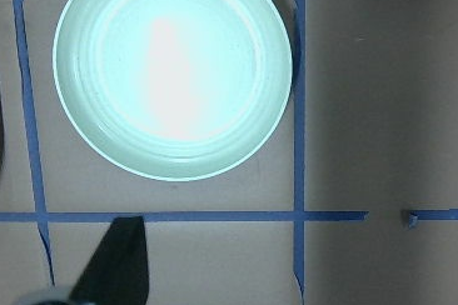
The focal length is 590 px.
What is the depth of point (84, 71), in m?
0.492
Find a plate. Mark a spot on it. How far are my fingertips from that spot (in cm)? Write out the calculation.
Where the fingertips would meet: at (321, 231), depth: about 15.9 cm
Plate: at (173, 53), depth: about 49.3 cm
Ahead = object depth - fingertip depth = 49.3 - 15.9 = 33.4 cm
Right of the fingertips: about -10.1 cm
Down from the fingertips: about -6.9 cm
Straight-line distance = sqrt(ahead^2 + right^2 + down^2) = sqrt(33.4^2 + (-10.1)^2 + (-6.9)^2) = 35.6 cm
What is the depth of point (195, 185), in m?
0.527
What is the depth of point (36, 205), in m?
0.534
